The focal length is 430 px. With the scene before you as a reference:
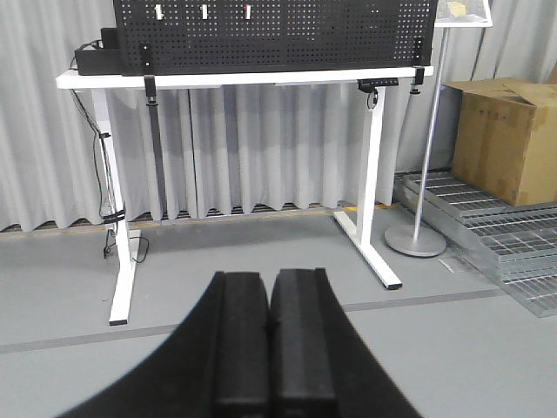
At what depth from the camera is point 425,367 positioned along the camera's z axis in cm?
131.9

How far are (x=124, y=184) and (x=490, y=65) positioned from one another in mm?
2037

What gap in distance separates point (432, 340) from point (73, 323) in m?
1.22

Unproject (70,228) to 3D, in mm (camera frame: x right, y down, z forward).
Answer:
(-965, 188, 2103)

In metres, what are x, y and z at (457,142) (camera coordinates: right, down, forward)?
(0.965, -0.244, 2.212)

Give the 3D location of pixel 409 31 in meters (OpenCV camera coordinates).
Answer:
(0.451, -0.509, 1.389)

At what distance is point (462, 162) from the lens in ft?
7.19

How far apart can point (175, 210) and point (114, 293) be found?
606 mm

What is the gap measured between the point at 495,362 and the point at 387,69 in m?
0.98

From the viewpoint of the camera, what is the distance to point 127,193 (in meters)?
2.11

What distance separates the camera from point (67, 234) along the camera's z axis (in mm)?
2085

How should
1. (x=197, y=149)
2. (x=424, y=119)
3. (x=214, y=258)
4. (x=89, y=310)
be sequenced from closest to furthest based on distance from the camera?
(x=89, y=310) < (x=214, y=258) < (x=197, y=149) < (x=424, y=119)

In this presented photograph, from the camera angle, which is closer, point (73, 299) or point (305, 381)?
point (305, 381)

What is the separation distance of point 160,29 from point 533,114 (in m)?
1.48

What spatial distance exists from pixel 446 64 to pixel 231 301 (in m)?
2.49

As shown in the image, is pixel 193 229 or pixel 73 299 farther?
pixel 193 229

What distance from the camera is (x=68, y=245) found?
2.00 m

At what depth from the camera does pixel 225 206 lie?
2.21m

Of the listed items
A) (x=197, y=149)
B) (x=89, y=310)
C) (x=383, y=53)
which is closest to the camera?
(x=383, y=53)

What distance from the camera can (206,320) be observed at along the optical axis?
95mm

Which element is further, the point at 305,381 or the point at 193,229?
the point at 193,229

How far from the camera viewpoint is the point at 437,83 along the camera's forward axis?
172.4cm

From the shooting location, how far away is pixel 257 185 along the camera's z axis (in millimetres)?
2243
